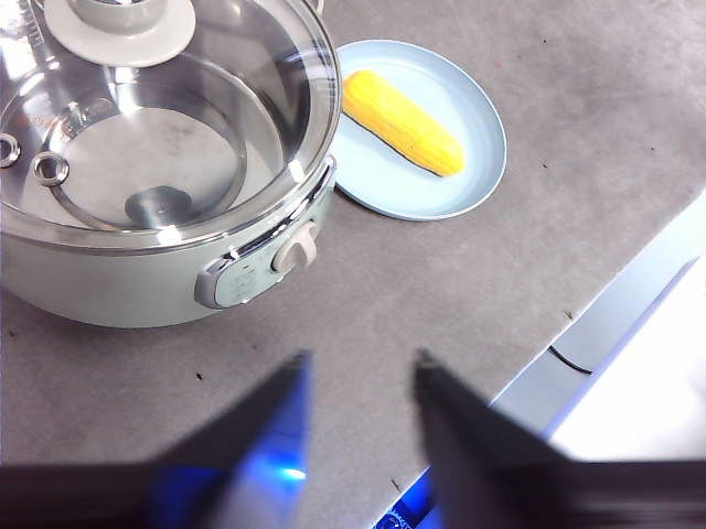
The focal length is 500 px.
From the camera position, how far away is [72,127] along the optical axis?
354mm

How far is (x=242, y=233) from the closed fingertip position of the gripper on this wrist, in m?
0.15

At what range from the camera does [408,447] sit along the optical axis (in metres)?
0.37

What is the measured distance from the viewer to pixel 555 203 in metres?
0.50

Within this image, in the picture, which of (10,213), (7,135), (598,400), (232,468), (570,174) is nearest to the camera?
(232,468)

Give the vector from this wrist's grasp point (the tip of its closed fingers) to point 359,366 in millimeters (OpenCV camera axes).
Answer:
(-2, 51, 252)

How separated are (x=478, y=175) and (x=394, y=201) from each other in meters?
0.09

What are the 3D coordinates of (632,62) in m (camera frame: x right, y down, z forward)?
(0.334, -0.251, 0.620)

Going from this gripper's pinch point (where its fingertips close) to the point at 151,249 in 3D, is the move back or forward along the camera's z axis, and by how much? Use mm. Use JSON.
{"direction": "forward", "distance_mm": 109}

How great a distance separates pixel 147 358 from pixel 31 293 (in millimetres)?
88

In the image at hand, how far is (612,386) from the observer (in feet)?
1.50

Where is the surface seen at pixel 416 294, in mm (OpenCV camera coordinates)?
(46, 25, 420)

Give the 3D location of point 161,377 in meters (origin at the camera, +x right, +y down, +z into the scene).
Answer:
(-0.138, 0.078, 0.347)

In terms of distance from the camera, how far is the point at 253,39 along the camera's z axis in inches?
13.83

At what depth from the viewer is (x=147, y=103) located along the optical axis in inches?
14.71

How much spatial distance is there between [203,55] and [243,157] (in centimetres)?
7.5

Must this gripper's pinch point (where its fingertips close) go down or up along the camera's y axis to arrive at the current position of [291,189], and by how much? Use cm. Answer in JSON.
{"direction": "up", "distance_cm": 6.9}

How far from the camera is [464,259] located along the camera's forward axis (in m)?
0.45

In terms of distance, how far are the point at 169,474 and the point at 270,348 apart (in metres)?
0.32

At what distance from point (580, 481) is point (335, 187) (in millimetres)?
401

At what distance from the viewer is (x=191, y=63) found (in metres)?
0.36

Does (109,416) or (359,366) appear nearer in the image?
(109,416)

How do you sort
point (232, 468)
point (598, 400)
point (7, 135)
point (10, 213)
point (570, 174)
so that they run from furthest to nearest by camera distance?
point (570, 174), point (598, 400), point (7, 135), point (10, 213), point (232, 468)

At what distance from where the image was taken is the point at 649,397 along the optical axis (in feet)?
1.51

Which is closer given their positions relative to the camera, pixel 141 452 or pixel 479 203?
pixel 141 452

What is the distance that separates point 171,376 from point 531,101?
0.45 m

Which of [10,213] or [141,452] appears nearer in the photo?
[10,213]
